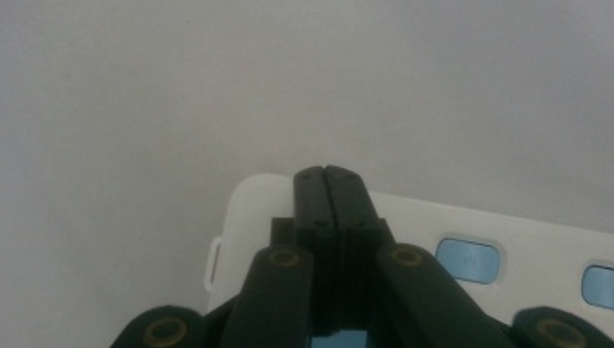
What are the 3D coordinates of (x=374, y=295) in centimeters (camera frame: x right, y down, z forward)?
(1.3, 2.4, 7.4)

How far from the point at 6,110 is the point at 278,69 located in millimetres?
116

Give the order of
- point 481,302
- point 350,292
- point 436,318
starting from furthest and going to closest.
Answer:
1. point 481,302
2. point 350,292
3. point 436,318

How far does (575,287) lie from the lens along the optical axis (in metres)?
0.110

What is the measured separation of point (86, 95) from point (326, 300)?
13.2 centimetres

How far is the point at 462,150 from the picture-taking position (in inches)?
5.67

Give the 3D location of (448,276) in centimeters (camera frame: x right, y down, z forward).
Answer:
(2.5, 1.8, 6.8)

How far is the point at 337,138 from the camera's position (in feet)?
0.478

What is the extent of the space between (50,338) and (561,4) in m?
0.239

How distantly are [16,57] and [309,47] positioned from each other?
125 millimetres

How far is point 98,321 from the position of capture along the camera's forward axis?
5.57 inches

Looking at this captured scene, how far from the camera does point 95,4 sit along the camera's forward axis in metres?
0.154

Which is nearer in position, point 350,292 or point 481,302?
point 350,292

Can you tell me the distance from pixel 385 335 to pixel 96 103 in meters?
0.142

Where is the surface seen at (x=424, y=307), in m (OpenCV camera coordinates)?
(0.018, 0.021, 0.059)

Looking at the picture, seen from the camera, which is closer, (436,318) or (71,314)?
(436,318)

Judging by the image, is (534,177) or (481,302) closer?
(481,302)

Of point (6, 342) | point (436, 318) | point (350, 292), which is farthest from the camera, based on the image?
point (6, 342)

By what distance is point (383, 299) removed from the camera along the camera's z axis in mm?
70

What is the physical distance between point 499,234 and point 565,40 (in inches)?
3.47

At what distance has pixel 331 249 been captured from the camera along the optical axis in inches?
3.13

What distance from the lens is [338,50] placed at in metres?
0.149

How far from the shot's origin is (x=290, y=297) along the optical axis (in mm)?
62
